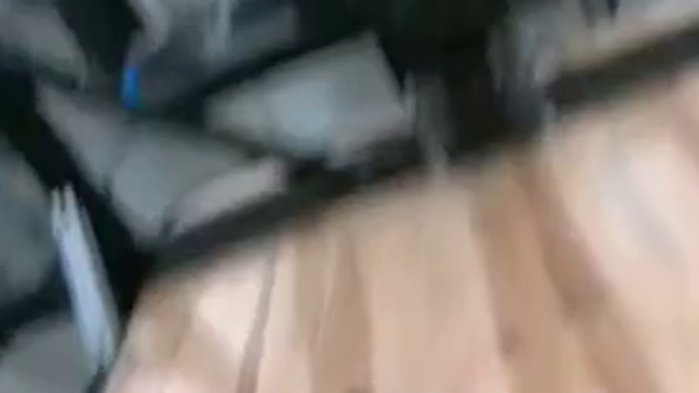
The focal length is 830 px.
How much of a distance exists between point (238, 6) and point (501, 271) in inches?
33.77

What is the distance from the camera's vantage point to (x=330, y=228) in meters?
0.768

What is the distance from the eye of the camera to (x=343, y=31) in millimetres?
1214

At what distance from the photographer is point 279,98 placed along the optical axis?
1.221m

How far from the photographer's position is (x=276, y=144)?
78.7 centimetres

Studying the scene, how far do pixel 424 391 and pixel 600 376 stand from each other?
116mm

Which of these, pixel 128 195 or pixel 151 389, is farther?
pixel 128 195

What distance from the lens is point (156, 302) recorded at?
31.25 inches

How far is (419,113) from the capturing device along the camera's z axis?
0.797 meters

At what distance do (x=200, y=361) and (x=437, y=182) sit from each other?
25.4 cm

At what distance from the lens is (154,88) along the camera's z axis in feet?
4.029

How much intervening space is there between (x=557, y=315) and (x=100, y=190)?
1.533 ft

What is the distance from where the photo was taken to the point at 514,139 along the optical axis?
0.757 meters

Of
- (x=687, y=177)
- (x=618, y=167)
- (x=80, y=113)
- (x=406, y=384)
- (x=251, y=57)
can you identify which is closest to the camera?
(x=406, y=384)

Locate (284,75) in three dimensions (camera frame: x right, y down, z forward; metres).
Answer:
(-0.083, -0.166, 1.228)

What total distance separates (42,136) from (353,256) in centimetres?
28.2

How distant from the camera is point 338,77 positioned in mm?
1178

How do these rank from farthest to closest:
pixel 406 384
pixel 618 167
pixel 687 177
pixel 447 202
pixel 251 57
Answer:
pixel 251 57, pixel 447 202, pixel 618 167, pixel 687 177, pixel 406 384

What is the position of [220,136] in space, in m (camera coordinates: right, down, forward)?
(-0.109, -0.051, 0.780)

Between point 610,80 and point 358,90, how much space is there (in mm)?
422

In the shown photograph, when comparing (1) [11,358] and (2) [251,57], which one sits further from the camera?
(2) [251,57]

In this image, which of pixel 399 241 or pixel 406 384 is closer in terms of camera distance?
pixel 406 384

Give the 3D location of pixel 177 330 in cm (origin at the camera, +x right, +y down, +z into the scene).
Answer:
(-14.0, 11.4, 72.7)
